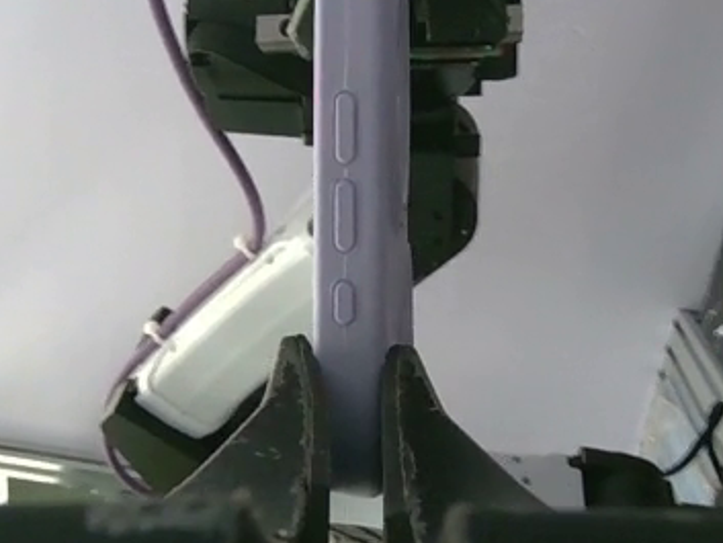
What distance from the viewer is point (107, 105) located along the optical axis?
79.5 cm

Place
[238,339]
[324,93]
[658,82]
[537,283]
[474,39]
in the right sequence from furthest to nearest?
[537,283] > [658,82] > [238,339] > [474,39] > [324,93]

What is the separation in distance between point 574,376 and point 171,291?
17.35 inches

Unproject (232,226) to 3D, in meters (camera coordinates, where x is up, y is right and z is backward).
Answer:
(0.047, -0.133, -0.831)

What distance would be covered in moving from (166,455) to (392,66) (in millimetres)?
371

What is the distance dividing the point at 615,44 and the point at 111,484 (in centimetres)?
73.0

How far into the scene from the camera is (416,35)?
219mm

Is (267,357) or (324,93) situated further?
(267,357)

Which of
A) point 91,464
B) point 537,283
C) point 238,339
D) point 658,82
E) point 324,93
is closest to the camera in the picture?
point 324,93

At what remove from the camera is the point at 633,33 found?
0.706 meters

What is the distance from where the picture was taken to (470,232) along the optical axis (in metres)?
0.362

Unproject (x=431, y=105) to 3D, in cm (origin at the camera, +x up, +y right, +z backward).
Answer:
(7.1, 3.0, -34.0)

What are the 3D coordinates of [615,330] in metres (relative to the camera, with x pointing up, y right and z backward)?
(-0.061, 0.261, -0.823)

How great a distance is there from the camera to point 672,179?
75.3 cm

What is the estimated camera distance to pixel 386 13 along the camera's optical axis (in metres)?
0.131

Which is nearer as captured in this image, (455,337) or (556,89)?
(556,89)

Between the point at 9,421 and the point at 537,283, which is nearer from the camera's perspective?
the point at 537,283

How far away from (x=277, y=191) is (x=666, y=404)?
17.51 inches

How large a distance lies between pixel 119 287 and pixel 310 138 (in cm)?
58.2

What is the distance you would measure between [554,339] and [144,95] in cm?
48.3

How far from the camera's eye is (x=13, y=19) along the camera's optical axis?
77.2cm

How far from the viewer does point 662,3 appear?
0.693m

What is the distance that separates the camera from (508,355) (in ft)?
2.788
